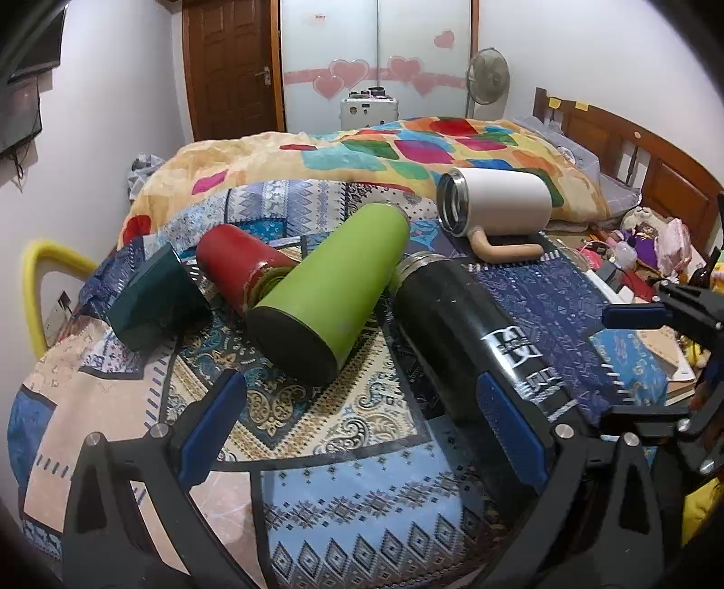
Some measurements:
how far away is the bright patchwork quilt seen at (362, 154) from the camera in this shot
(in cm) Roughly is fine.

About 59 cm.

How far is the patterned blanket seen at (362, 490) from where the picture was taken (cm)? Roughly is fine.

That's 12 cm.

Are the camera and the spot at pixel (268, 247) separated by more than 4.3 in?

yes

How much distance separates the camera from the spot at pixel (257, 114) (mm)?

The spot at pixel (257, 114) sits about 2060 mm away.

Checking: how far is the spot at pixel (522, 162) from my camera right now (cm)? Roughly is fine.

About 73 cm from the camera.

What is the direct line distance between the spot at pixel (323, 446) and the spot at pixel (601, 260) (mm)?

888 mm or so.

